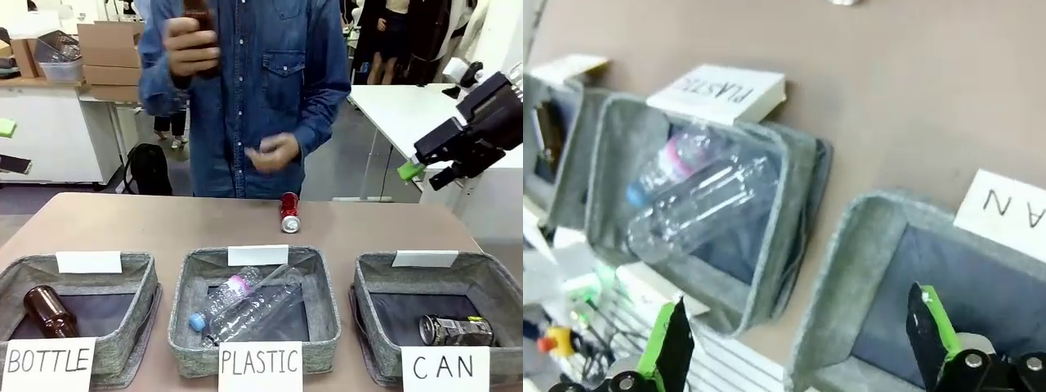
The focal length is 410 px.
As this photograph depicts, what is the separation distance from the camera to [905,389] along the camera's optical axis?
34.4 cm

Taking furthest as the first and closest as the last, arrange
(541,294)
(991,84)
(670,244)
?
(541,294) → (670,244) → (991,84)

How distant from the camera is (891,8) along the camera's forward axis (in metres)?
0.36

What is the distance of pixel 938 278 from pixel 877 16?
252 millimetres

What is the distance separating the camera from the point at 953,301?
333 millimetres

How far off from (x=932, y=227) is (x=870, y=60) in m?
0.17

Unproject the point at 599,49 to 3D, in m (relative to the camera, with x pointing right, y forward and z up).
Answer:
(-0.288, 0.571, 0.233)

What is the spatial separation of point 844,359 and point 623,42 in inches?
20.40

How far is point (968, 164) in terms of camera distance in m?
0.33

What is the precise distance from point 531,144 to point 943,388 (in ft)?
2.14

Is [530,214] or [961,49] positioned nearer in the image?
[961,49]

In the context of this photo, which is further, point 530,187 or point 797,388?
point 530,187

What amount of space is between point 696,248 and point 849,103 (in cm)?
22.9

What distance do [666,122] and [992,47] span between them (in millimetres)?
351

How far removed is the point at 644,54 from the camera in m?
0.52

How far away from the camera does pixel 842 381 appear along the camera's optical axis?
0.36 m

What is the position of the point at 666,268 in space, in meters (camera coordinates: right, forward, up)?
(-0.134, 0.444, -0.081)

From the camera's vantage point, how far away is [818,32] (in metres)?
0.40

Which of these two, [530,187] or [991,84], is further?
[530,187]

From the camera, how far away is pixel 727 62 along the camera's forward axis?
1.495 ft

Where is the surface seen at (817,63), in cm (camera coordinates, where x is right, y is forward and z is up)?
(3.3, 40.0, 13.5)

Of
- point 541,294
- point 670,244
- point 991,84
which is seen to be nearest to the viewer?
point 991,84

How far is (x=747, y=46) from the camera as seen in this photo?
444 mm
